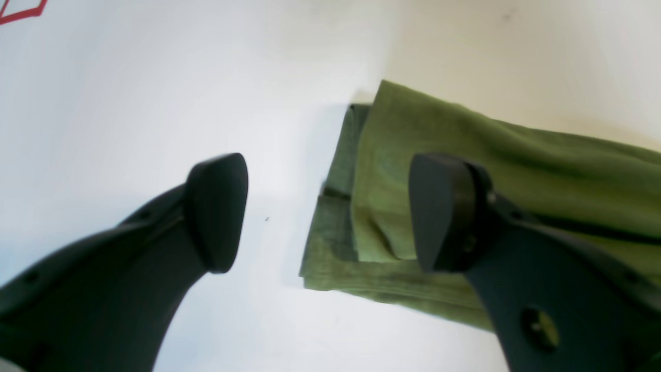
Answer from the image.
Input: the depth at the spot at pixel (x=657, y=21)?
Output: 20.3 cm, roughly.
Input: how far away is the spot at pixel (x=162, y=153) from the camera in this shot
Output: Close to 20.5 cm.
Input: What's the depth to the spot at pixel (x=60, y=32)?
Output: It's 23.3 cm away.
Input: What's the straight distance from the spot at pixel (x=462, y=130) over to the spot at pixel (x=24, y=166)?
Output: About 31.5 cm, straight-line.
Input: distance from camera to the spot at pixel (x=462, y=130)?
Output: The camera is 15.8 cm from the spot at pixel (x=462, y=130).
Input: The spot at pixel (x=130, y=29) is how far from the camera?
Output: Approximately 22.8 cm.
Input: Give me the range from the camera to the spot at pixel (x=24, y=166).
Output: It's about 21.1 cm away.
Input: what is distance of the spot at pixel (x=459, y=19) to the camera
Output: Depth: 21.3 cm.
